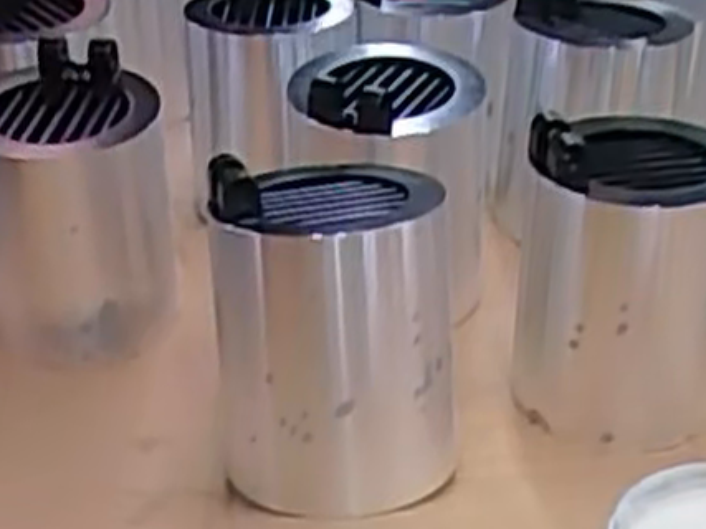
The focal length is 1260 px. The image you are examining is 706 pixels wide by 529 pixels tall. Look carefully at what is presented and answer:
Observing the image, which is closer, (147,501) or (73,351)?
(147,501)

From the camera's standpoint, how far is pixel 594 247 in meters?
0.474

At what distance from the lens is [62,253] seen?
1.762 feet

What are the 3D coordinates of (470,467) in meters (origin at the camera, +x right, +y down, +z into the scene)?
(0.047, 0.081, 0.504)

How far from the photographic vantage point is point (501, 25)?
2.094ft

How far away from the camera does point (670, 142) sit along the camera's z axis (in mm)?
516

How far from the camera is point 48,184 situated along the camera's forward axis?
50.1 centimetres

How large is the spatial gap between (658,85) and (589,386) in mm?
176

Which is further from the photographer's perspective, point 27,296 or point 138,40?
point 138,40

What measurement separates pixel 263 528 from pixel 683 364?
0.178 m

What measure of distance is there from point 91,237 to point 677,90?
29.3 centimetres

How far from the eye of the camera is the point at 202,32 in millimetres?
639

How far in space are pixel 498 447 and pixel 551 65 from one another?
0.196 metres

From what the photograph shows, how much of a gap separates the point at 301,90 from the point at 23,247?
0.139 metres

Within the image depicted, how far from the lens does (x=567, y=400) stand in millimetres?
516

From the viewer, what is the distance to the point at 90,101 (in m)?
0.581

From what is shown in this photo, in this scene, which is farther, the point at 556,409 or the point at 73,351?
the point at 73,351

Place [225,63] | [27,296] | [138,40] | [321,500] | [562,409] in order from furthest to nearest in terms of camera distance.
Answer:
[138,40] > [225,63] > [27,296] > [562,409] > [321,500]

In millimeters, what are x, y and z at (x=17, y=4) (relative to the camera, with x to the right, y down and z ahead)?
(-181, -141, 682)

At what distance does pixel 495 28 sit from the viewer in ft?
2.095

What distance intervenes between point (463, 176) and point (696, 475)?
8.77 inches

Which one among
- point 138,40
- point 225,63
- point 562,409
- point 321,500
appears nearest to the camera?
point 321,500

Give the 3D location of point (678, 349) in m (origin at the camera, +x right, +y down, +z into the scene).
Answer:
(0.128, 0.034, 0.496)
